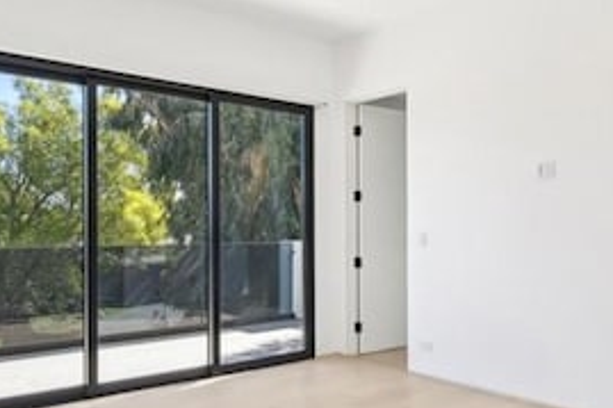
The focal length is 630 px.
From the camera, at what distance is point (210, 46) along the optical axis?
507 cm

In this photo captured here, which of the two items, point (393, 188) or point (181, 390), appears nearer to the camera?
point (181, 390)

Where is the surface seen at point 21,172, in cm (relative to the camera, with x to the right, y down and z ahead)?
(-184, -20, 421)

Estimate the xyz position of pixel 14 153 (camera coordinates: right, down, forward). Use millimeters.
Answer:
(-1879, -319, 4199)

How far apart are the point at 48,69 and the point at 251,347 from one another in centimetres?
271

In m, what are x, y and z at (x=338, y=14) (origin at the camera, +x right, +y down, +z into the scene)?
(0.28, -1.52, 5.12)

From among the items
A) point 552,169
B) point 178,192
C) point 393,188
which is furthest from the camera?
point 393,188

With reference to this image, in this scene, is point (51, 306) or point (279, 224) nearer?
point (51, 306)

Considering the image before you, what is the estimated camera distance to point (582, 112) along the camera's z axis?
3.97 m

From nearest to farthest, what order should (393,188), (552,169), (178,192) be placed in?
(552,169)
(178,192)
(393,188)

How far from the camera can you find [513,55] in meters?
4.39

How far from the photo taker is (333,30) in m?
5.56

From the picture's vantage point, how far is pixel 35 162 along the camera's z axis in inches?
168

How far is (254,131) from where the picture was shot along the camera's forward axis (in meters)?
5.48

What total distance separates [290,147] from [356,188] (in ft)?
2.43

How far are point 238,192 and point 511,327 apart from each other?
8.04 ft

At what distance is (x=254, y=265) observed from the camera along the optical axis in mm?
5422

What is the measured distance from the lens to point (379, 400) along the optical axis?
14.1 feet

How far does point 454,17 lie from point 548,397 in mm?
2872

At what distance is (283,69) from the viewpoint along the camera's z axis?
18.1 ft

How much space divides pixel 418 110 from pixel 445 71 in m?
0.38

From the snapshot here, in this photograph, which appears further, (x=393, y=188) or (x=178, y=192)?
(x=393, y=188)

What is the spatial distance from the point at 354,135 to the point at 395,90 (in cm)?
75
